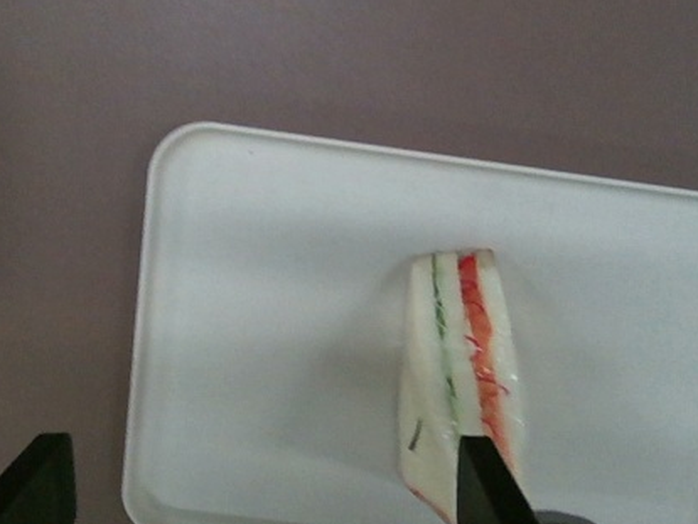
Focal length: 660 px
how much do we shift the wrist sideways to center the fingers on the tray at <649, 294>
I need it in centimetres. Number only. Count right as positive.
20.9

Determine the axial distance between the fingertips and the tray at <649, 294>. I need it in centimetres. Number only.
22.0

